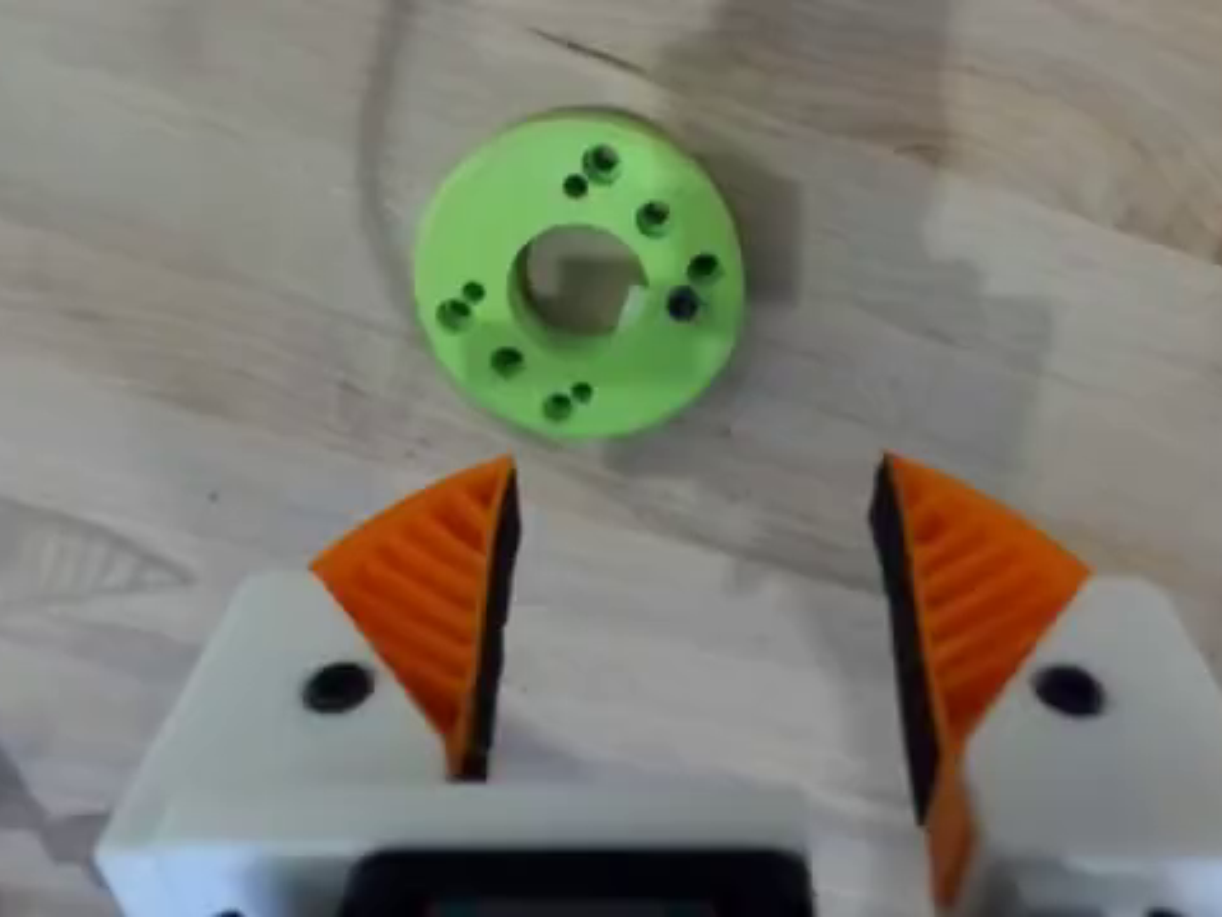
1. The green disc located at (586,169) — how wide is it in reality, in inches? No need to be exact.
About 3 in.
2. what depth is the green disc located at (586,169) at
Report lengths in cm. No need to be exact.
It's about 24 cm away.
